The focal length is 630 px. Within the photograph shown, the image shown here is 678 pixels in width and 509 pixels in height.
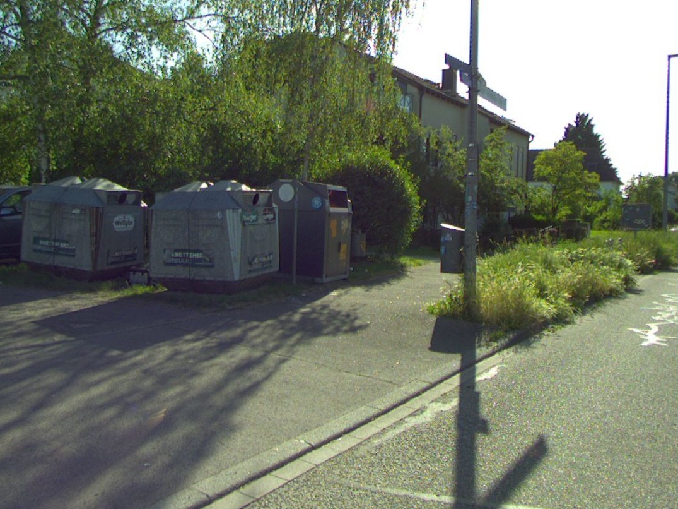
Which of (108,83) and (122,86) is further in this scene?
(108,83)

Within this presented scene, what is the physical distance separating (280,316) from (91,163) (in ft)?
28.8

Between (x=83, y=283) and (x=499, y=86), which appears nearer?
(x=83, y=283)

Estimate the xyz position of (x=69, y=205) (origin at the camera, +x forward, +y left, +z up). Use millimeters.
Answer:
(9202, 4172, 713)

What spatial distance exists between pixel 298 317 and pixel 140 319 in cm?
195

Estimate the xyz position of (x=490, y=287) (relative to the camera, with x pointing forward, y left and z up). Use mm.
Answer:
(8992, -2029, -426)

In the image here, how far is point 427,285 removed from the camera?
1172 centimetres

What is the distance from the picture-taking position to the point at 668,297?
43.0 ft

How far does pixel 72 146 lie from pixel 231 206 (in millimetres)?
7109

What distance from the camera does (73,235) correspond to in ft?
30.1

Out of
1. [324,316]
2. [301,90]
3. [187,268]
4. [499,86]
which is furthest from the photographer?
[301,90]

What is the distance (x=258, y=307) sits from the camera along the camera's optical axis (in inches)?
323

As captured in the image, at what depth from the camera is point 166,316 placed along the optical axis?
288 inches

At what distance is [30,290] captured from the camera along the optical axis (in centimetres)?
817

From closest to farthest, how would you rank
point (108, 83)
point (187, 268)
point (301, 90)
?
point (187, 268) < point (301, 90) < point (108, 83)

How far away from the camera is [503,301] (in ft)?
28.7

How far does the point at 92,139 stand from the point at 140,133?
1196mm

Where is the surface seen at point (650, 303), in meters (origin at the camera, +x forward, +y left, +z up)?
(12.13, -5.47, -0.81)

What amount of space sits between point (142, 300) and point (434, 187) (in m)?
18.8

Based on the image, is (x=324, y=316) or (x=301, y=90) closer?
(x=324, y=316)

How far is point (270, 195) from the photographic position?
1116 cm

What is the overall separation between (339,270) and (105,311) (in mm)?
5033

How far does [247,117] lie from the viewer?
55.3ft
